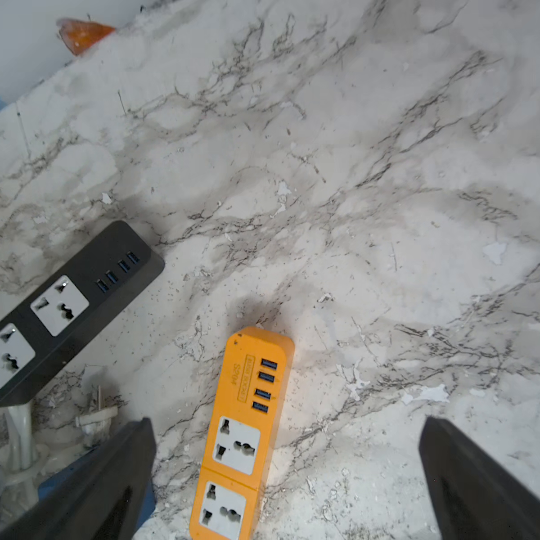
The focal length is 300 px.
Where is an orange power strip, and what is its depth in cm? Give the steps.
Location: (260, 351)
Edge pixels: (209, 430), (274, 443)
Span in the image = √((274 - 209)² + (443 - 430)²) = 66 px
Physical span ≈ 5.2 cm
Distance from the camera = focal length × physical span / span in the image = 300 × 5.2 / 66 = 23.6 cm
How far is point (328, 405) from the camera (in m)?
0.246
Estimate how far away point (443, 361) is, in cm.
22.7
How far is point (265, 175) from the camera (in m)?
0.263
